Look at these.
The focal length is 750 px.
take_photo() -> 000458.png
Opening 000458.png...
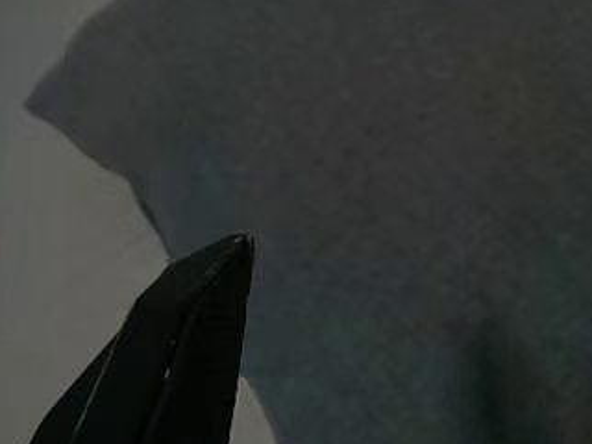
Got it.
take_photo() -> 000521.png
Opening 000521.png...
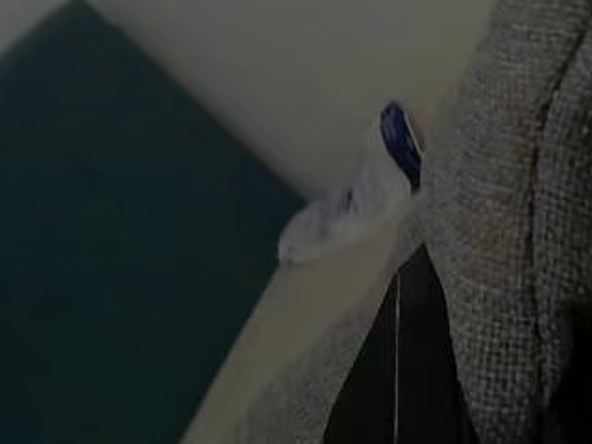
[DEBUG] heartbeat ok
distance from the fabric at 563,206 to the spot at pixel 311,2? around 88.0 cm
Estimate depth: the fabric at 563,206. around 6.6 cm
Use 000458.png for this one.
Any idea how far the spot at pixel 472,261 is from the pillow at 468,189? around 2.6 cm
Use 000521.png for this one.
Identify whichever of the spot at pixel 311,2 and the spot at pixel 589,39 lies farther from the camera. the spot at pixel 311,2
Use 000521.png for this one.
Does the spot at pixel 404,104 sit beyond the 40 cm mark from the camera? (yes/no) yes
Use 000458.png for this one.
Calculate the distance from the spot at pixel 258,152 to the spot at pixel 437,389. around 13.4 cm
